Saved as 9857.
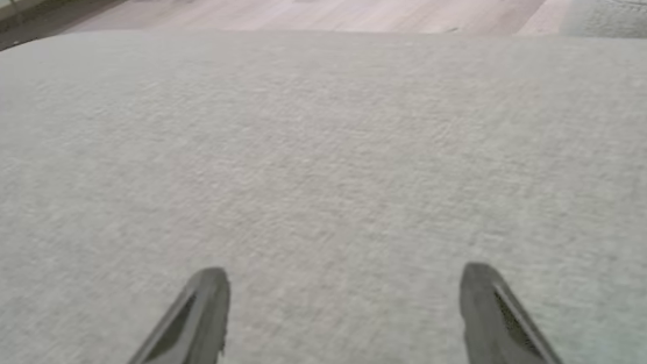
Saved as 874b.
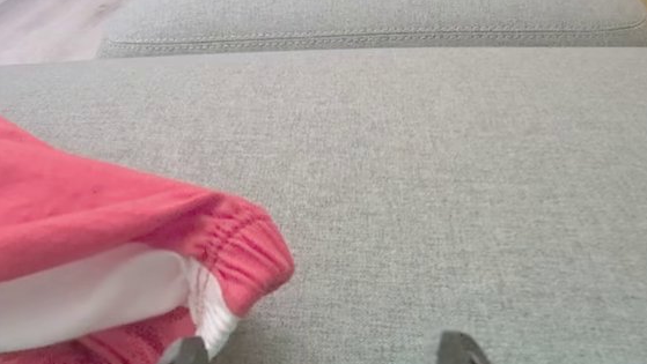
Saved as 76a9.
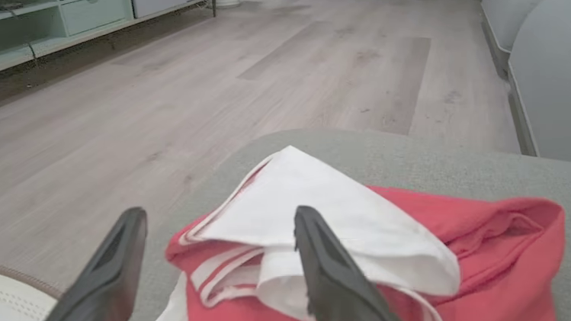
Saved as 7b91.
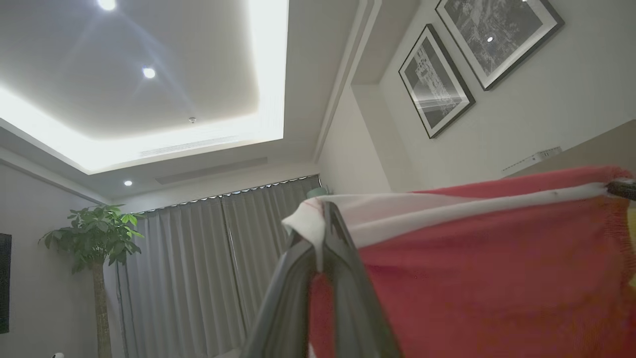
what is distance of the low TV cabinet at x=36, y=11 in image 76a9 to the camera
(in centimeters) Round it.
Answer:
The camera is 155 cm from the low TV cabinet at x=36, y=11 in image 76a9.
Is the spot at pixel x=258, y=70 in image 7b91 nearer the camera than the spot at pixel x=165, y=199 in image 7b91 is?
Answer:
yes
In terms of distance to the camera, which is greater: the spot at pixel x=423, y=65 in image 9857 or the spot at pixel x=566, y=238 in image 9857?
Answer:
The more distant is the spot at pixel x=423, y=65 in image 9857.
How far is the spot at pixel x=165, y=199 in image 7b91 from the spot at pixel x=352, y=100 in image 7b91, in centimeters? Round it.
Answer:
Just about 296 cm.
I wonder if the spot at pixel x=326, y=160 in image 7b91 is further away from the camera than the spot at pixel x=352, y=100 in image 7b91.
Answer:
yes
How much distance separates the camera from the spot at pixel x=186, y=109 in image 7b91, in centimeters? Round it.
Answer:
Close to 236 cm.
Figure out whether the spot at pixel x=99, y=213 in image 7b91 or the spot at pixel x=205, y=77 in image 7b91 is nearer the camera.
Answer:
Should be the spot at pixel x=205, y=77 in image 7b91.
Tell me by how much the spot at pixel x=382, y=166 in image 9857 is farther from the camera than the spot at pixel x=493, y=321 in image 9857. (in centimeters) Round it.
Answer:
About 9 cm further away.
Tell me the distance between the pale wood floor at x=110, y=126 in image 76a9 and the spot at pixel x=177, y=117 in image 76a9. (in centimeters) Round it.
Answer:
Approximately 24 cm.
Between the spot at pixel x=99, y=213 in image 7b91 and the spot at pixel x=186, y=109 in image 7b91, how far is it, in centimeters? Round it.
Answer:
approx 151 cm
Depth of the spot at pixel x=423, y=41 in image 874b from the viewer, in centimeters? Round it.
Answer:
Somewhere near 55 cm.
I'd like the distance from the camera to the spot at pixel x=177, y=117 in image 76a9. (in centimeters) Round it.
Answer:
I'd estimate 130 cm.
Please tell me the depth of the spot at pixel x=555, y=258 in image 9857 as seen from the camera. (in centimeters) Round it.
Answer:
Looks like 13 cm.
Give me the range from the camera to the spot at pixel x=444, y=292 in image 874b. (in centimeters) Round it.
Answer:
Around 17 cm.
